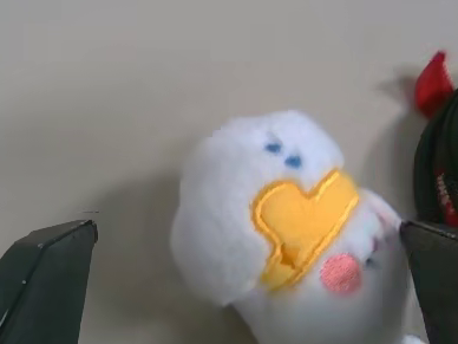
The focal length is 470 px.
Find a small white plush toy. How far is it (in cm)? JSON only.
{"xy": [276, 238], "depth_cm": 10.0}
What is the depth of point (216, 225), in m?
0.101
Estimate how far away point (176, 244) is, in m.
0.108
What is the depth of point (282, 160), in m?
0.111
